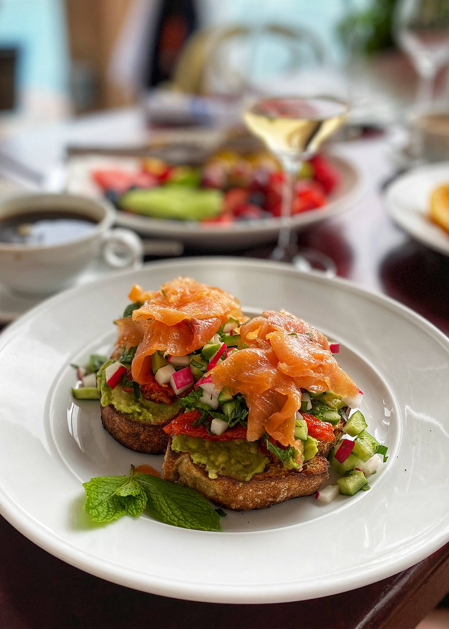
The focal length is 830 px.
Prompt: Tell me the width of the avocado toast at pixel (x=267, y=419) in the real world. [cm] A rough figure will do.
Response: 11 centimeters

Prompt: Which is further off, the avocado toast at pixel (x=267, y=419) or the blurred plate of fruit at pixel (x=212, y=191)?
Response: the blurred plate of fruit

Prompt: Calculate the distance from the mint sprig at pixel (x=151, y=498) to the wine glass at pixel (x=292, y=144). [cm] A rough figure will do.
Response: 33 centimeters

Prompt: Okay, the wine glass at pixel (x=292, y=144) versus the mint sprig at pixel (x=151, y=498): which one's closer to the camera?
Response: the mint sprig

